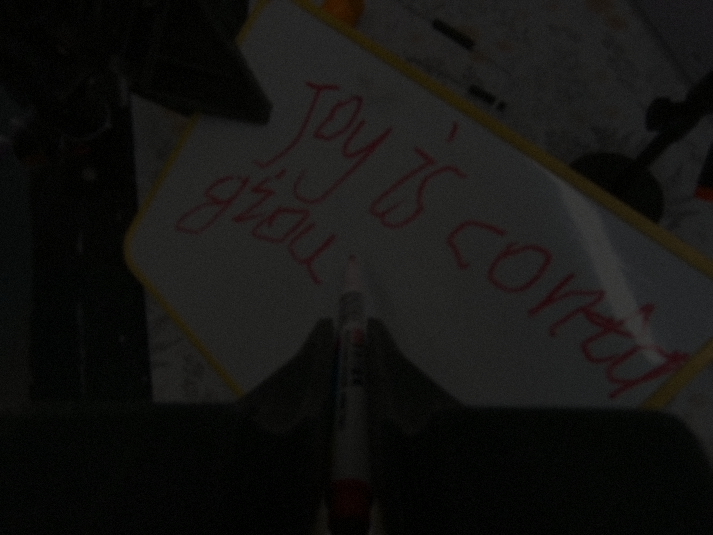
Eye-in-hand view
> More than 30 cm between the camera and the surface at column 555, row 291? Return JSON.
{"answer": false}
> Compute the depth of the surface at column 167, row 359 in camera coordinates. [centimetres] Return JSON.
{"answer_cm": 44.8}
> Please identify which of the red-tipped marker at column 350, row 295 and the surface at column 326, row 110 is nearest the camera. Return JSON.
{"answer": "red-tipped marker at column 350, row 295"}
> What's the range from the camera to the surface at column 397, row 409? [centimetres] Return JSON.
{"answer_cm": 7.6}
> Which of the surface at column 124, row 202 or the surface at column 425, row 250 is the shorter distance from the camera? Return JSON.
{"answer": "surface at column 425, row 250"}
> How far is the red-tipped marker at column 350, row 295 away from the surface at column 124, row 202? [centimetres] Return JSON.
{"answer_cm": 45.6}
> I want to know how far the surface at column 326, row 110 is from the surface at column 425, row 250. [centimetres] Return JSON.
{"answer_cm": 9.7}
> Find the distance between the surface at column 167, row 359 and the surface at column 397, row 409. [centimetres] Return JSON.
{"answer_cm": 42.8}
